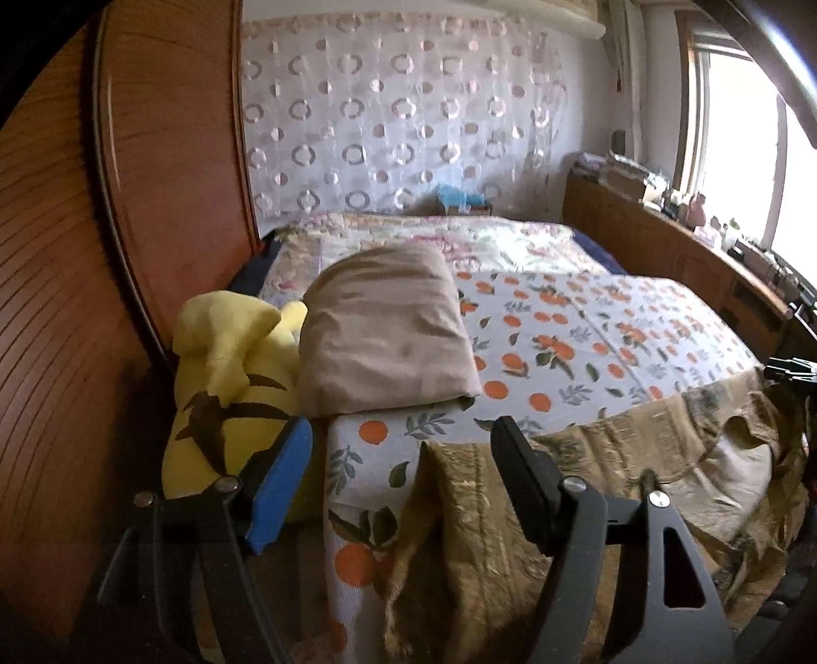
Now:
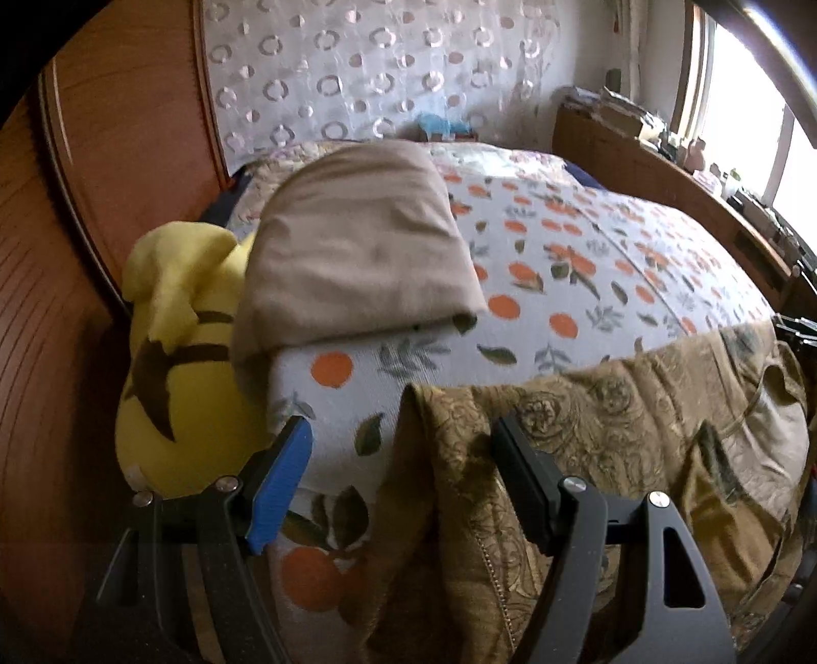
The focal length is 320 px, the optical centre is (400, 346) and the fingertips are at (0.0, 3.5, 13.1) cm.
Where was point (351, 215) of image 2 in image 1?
[385, 317]
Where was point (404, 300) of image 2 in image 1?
[424, 386]
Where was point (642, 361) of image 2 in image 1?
[596, 426]
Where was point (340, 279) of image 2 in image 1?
[379, 369]
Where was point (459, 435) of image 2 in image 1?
[455, 469]
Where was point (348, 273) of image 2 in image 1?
[384, 364]
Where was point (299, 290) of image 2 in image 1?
[350, 375]
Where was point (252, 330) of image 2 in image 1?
[316, 401]
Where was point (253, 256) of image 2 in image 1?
[310, 342]
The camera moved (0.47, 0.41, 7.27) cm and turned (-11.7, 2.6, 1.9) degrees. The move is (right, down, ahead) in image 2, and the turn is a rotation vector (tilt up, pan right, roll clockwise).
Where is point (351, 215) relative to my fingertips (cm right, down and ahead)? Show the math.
Same point in image 1: (385, 317)
Lens distortion: too large to triangulate
Depth by eye ≈ 18.6 cm
Right of the camera ≈ -3.1 cm
Down from the camera ≈ -8.2 cm
Offset = (right, down, depth) - fingertips = (-3.1, -8.2, 18.6) - (0.0, 3.5, 13.1) = (-3.1, -11.7, 5.5) cm
If I closed now, would that point be between the fingertips? no
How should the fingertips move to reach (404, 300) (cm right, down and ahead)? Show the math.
Same point in image 1: (424, 386)
Lens distortion: small
With the camera's turn undone = (424, 386) rotated by (11.7, -2.6, -1.9) degrees = (410, 320)
Parallax in y = 320 - 300 = 20 px
Pixels from centre = 320 - 346 = -26 px
Depth = (focal length * move down - pixels from centre * move ahead) / parallax = (320 * 0.41 - (-26) * 7.27) / 20 = (131.2 - (-189.02)) / 20 = 320.22 / 20 = 16.0 cm
Right of the camera = (x - centre x) * depth / focal length = (404 - 400) * 16.0 / 320 = 0.2 cm
Down from the camera = (y - centre y) * depth / focal length = (300 - 346) * 16.0 / 320 = -2.3 cm
Offset = (right, down, depth) - fingertips = (0.2, -2.3, 16.0) - (0.0, 3.5, 13.1) = (0.2, -5.8, 2.9) cm
If I closed now, would that point be between the fingertips? no
